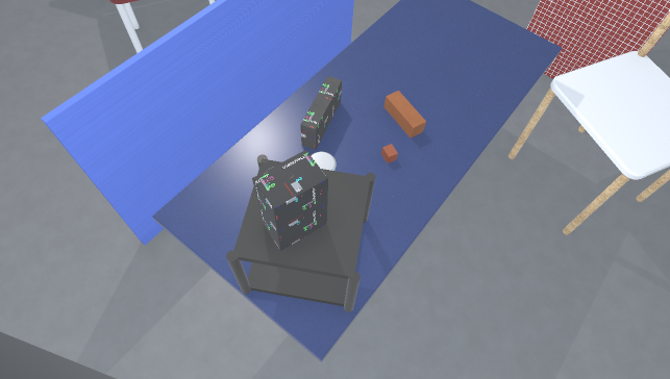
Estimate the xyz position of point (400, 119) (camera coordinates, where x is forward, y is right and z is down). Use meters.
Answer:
(1.252, 0.176, -0.189)

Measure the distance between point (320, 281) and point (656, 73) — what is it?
1.446m

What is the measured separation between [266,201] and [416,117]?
2.032 ft

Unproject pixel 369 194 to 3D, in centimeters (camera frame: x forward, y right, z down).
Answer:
(100.3, 7.3, 1.0)

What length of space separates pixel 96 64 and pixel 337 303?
5.840 ft

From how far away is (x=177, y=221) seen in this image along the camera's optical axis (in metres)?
1.115

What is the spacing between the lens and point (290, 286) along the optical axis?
1.027 metres

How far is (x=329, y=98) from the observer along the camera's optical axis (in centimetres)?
119.8

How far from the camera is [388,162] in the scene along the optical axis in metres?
1.212

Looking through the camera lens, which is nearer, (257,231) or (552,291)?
(257,231)

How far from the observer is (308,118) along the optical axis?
1.165m

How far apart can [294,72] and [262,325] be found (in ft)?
3.168

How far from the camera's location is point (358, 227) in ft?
2.964

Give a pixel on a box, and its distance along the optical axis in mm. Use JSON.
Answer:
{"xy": [292, 199], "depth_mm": 739}

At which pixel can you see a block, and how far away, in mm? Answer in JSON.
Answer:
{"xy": [404, 114], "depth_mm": 1236}

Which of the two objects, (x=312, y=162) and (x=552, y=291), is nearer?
(x=312, y=162)

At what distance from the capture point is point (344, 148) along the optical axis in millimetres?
1232

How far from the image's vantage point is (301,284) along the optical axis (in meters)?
1.030
